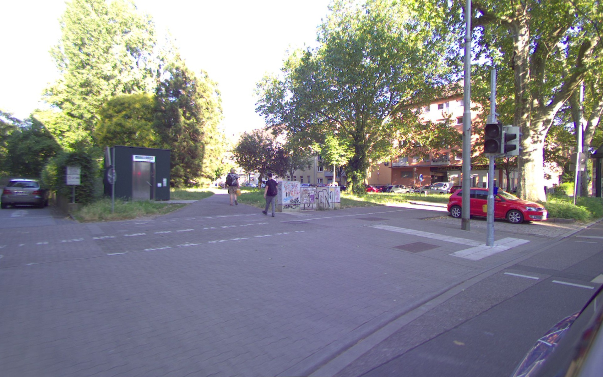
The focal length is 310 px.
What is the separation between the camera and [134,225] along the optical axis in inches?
384

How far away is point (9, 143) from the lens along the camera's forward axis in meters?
55.6

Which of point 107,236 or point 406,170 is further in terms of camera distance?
point 406,170

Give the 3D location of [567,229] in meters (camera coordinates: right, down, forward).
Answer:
(9.51, 1.53, 10.98)

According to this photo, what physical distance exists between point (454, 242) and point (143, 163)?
15.4 meters

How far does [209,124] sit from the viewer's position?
36.4 m

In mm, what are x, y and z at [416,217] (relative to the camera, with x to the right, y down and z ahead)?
(5012, 1325, 13143)

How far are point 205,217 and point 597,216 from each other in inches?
736

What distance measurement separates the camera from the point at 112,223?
9.97m

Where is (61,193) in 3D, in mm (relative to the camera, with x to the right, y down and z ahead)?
(-10139, 345, 13389)

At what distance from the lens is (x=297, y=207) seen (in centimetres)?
1550

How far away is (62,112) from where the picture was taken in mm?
58548

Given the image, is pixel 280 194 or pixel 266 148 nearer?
pixel 280 194

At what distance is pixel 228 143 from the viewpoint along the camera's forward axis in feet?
161

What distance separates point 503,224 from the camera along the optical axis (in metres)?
12.2

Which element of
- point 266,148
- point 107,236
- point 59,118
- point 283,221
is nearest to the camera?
point 107,236

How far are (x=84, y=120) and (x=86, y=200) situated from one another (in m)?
43.2

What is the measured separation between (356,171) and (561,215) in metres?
25.3

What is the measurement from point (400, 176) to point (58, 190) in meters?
54.6

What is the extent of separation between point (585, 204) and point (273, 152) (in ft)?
116

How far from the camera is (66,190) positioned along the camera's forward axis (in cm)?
1285

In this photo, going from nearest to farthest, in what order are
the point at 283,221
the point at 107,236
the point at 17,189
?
the point at 107,236 < the point at 283,221 < the point at 17,189

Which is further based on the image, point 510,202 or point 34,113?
point 34,113
